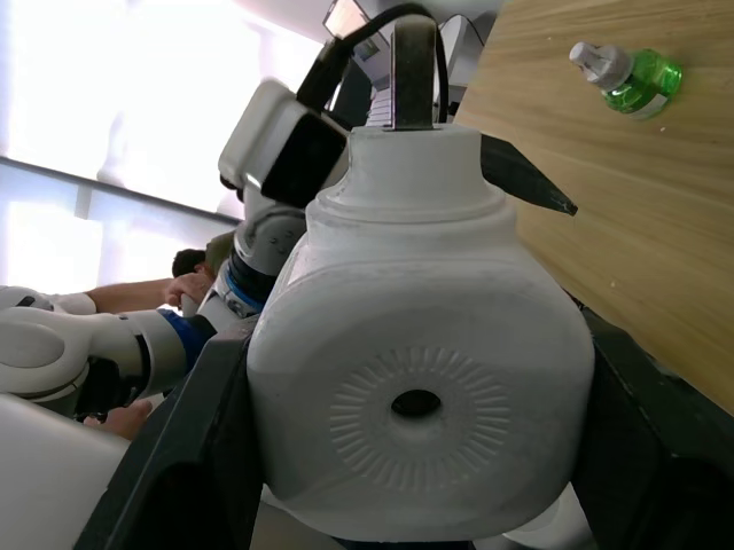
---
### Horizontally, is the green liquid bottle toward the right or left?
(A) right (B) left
A

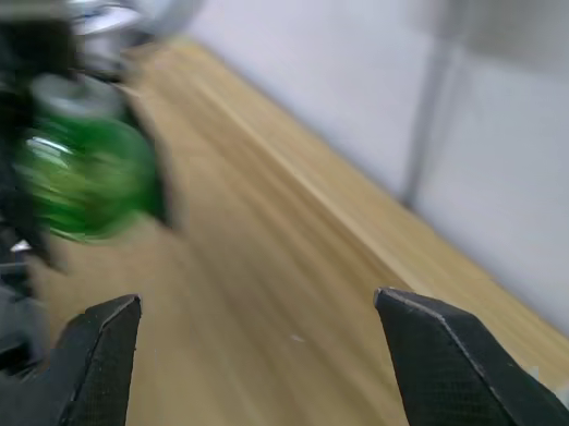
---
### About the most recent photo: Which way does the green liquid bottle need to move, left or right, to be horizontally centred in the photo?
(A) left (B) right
B

